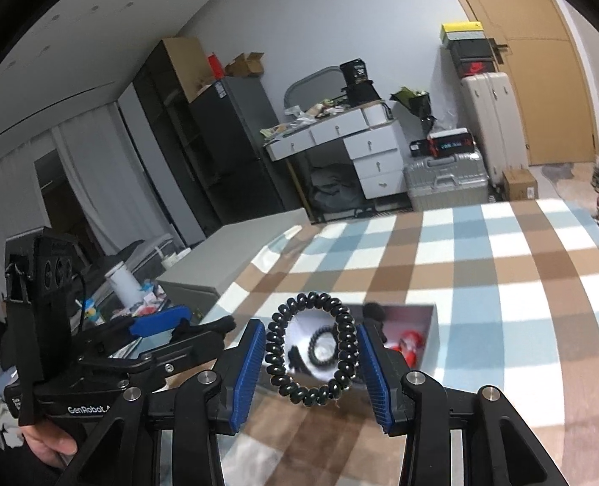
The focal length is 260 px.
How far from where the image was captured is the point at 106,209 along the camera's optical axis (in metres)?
2.602

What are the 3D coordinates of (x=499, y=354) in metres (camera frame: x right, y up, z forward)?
(0.198, -0.108, 0.185)

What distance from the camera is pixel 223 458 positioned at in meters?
0.204

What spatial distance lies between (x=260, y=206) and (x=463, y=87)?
1867 millimetres

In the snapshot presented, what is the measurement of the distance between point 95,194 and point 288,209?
98.02 inches

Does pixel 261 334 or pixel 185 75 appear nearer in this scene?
pixel 261 334

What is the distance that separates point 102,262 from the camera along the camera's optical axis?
179.9 centimetres

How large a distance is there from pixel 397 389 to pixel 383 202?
72.95 inches

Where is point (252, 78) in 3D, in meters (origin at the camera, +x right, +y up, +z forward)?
(-0.441, 1.515, 2.024)

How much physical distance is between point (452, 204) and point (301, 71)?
164.8 centimetres

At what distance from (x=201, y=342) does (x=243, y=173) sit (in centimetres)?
217.8

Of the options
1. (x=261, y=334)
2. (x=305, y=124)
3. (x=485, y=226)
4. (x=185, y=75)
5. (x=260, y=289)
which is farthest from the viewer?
(x=185, y=75)

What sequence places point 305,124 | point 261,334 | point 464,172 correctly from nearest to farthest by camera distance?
point 261,334, point 464,172, point 305,124

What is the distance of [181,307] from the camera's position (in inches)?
8.49

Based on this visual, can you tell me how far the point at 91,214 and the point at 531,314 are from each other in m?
3.602

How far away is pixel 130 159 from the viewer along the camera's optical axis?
280.2 centimetres

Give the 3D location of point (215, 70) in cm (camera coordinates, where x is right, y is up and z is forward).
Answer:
(-80.5, 163.7, 198.3)

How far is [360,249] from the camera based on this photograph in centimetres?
50.0

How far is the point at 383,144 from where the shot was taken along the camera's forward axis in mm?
1538

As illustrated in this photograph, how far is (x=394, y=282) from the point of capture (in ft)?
1.203

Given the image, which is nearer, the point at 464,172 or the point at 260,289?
the point at 260,289

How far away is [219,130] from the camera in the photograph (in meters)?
2.018

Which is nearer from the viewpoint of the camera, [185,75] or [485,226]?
[485,226]
